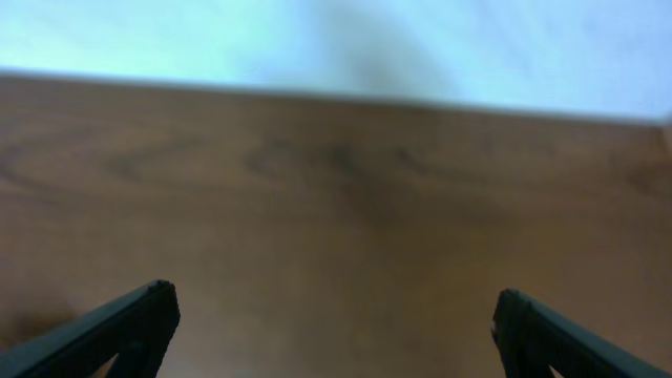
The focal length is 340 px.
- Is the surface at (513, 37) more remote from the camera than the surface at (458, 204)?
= No
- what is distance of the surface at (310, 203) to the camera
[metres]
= 0.361
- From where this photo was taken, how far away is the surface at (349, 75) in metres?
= 0.372
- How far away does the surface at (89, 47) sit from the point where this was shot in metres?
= 0.327
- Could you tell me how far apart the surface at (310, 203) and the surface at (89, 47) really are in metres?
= 0.263
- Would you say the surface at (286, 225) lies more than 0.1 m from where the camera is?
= Yes
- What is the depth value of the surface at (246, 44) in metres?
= 0.331
